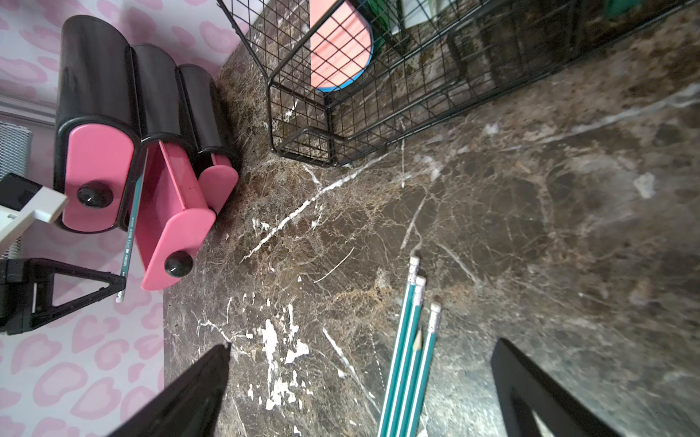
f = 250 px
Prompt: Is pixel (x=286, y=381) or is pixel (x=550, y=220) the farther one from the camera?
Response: Pixel (x=286, y=381)

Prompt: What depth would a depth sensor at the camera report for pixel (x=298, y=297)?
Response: 28.1 cm

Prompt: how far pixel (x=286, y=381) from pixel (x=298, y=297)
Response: 9.7 cm

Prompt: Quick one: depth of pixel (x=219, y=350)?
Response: 9.1 cm

